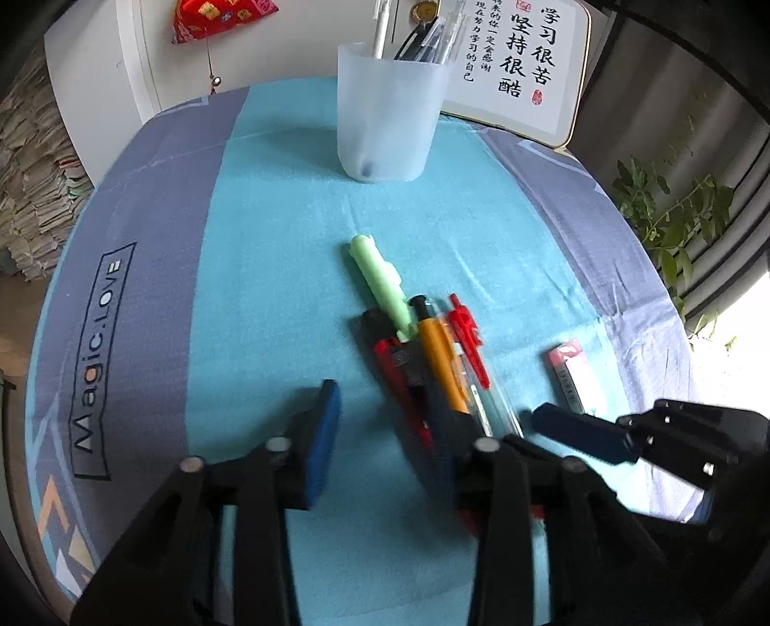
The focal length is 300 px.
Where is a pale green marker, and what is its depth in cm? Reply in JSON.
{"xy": [380, 275], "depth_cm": 14.7}
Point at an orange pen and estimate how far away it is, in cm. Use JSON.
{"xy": [437, 342], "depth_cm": 12.7}
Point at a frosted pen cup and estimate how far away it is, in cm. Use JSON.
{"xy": [389, 103], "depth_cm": 14.1}
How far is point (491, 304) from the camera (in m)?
0.160
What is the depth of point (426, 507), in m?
0.107
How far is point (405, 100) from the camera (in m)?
0.140
